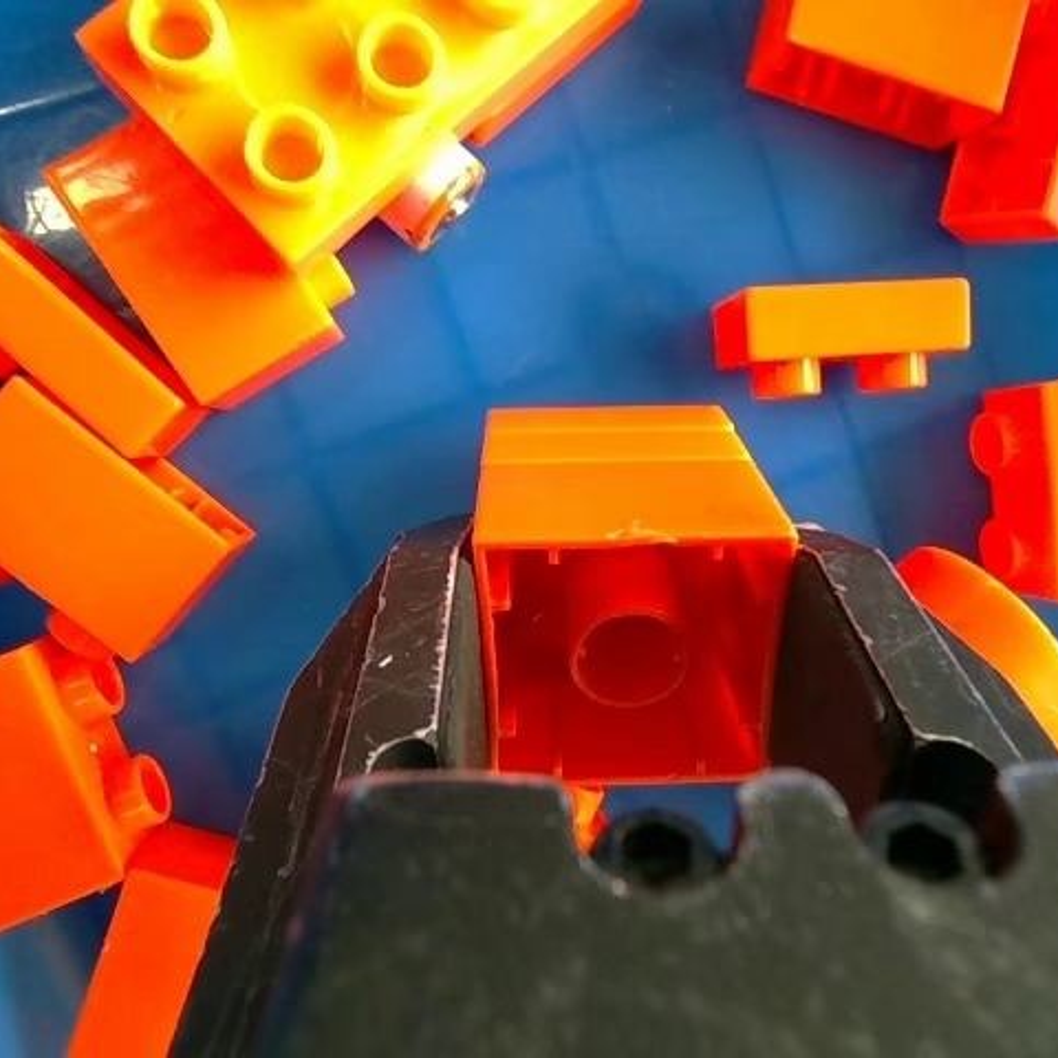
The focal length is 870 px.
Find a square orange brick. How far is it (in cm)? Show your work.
Location: (629, 560)
Edges: (478, 599), (784, 591)
Size in the image = √((784 − 478)² + (599 − 591)²) = 306 px
Actual size ≈ 3.2 cm
Distance from the camera = focal length × actual size ÷ size in the image = 870 × 3.2 ÷ 306 = 9.1 cm
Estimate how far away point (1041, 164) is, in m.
0.116
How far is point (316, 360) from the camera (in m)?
0.125
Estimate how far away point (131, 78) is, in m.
0.089
